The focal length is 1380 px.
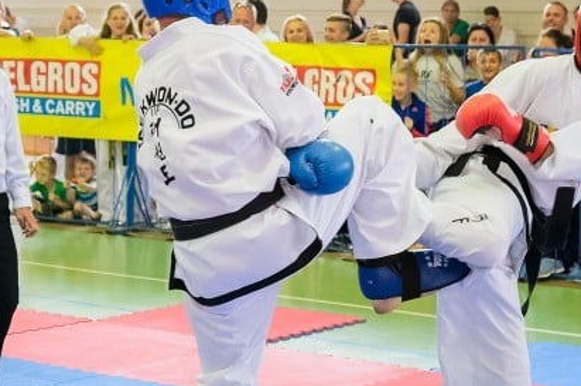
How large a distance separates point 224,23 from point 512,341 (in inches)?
52.7

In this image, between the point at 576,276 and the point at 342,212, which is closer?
the point at 342,212

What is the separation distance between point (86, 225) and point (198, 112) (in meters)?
8.91

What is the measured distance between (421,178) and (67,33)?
28.9 ft

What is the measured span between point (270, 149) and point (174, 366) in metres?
3.54

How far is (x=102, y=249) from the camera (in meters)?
11.4

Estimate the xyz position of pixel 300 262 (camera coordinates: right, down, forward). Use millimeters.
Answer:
(29, 202, 4008)

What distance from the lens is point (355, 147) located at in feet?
13.0

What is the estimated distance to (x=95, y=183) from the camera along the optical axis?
12959mm

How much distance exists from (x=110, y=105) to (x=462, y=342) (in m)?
7.91

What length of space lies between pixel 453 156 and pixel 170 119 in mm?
1030

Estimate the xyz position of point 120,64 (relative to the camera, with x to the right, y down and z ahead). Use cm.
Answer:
(-144, -109, 1180)

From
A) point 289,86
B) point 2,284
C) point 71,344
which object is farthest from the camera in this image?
point 71,344

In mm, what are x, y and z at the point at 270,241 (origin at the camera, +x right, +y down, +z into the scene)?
(-56, 136, 3891)

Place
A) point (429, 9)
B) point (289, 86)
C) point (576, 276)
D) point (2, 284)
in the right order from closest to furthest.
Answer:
point (289, 86) < point (2, 284) < point (576, 276) < point (429, 9)

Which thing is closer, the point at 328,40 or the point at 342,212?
the point at 342,212

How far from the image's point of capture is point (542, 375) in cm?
716

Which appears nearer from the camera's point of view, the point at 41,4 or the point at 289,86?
the point at 289,86

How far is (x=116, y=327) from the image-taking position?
8.27m

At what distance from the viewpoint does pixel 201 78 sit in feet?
12.6

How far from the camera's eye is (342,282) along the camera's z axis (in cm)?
1007

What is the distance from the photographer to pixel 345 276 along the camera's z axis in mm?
10316

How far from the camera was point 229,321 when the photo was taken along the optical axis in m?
4.01
